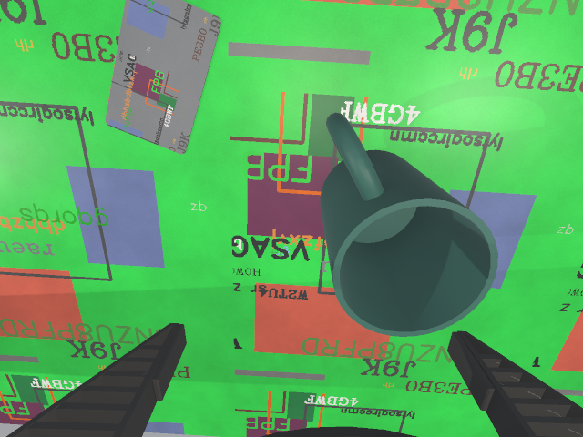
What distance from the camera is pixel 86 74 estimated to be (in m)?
0.198

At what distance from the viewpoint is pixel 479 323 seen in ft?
0.882

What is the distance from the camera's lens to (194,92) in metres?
0.200

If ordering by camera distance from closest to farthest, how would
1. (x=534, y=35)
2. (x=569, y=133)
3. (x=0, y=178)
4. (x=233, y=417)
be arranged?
1. (x=534, y=35)
2. (x=569, y=133)
3. (x=0, y=178)
4. (x=233, y=417)

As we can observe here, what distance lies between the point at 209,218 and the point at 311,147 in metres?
0.090

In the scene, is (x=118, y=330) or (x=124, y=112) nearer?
(x=124, y=112)

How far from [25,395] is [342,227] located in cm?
37.8

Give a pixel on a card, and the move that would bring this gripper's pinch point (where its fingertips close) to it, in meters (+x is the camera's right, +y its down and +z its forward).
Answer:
(161, 70), offset (-0.089, -0.136, 0.075)

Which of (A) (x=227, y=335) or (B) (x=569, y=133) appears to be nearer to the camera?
(B) (x=569, y=133)

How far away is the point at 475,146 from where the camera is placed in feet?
0.689

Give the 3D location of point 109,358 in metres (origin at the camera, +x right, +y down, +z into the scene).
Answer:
(-0.168, 0.129, 0.295)

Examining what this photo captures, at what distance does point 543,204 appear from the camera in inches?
8.87

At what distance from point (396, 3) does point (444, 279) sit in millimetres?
156

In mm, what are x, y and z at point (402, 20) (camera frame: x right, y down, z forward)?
(63, -114, 183)

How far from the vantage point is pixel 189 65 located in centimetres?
19.4

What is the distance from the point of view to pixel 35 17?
0.611ft

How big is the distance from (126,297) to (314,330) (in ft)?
0.530

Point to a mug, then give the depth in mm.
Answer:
(401,248), 215 mm

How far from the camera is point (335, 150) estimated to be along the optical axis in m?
0.213
